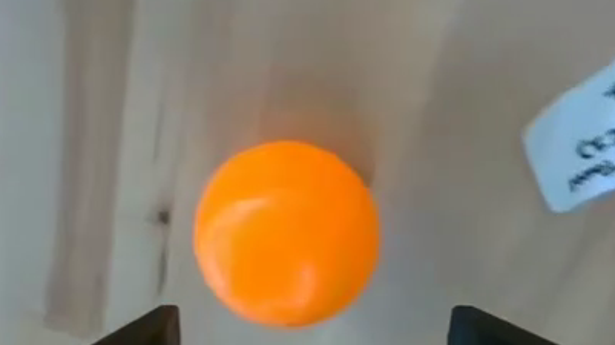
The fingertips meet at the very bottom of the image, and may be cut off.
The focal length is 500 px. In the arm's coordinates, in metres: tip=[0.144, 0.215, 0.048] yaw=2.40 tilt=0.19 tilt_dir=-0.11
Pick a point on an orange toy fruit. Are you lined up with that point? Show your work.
Orange toy fruit: at (286, 241)
Where the gripper would land: (333, 284)
Error right in the image ≈ -0.012 m
Error up in the image ≈ 0.012 m
Image right, in the arm's axes = (cos(yaw), sin(yaw)) = (cos(2.40), sin(2.40)) = (-0.737, 0.675)
Image up, in the arm's axes = (-sin(yaw), cos(yaw)) = (-0.675, -0.737)
Move = error right × image right + error up × image up = -0.012 × (-0.737, 0.675) + 0.012 × (-0.675, -0.737) = (0.001, -0.017) m
Goal = tip + move = (0.144, 0.215) + (0.001, -0.017) = (0.145, 0.198) m
Length of the move = √(0.001² + (-0.017)²) = 0.017 m
Lined up (within 0.02 m)? 0.017 < 0.02, so yes
